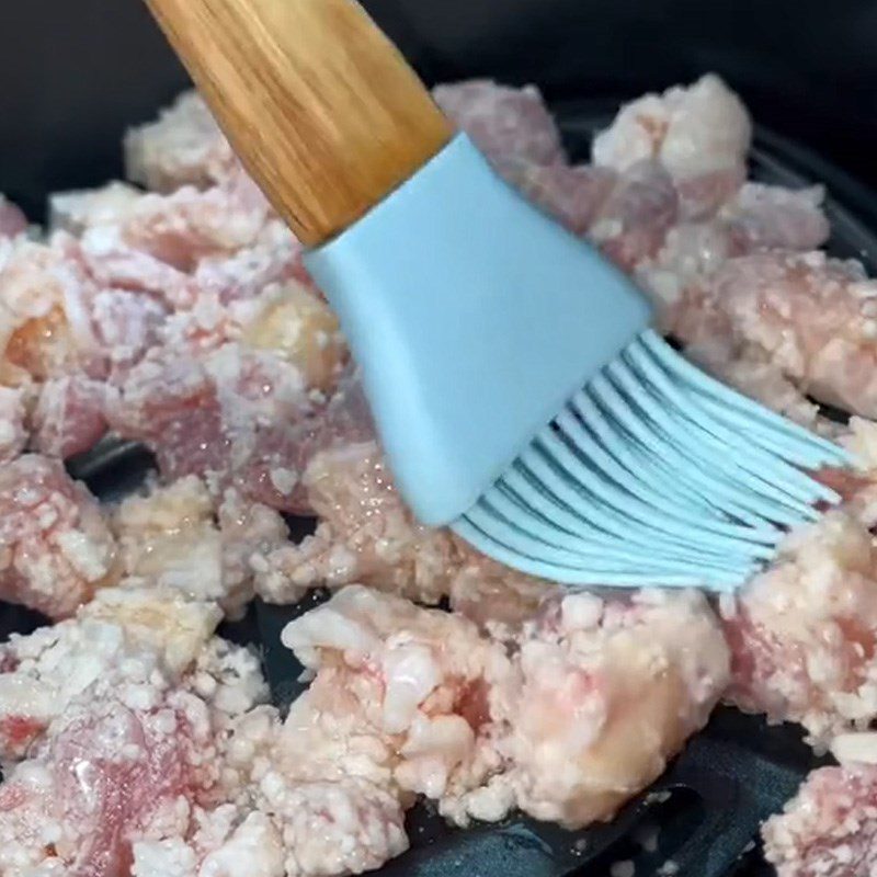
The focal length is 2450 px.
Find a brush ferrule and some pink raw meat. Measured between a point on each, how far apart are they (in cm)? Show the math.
Brush ferrule: pixel (470, 322), depth ≈ 33.1 cm
Pink raw meat: pixel (606, 699), depth ≈ 32.9 cm
Gap in the image plane ≈ 5.4 cm
Depth gap = 33.1 - 32.9 = 0.2 cm
Total distance = √(gap in the image plane² + depth gap²) = √(5.4² + 0.2²) = 5.4 cm
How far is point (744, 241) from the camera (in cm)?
39.4
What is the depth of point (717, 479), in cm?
34.6
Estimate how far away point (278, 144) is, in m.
0.319
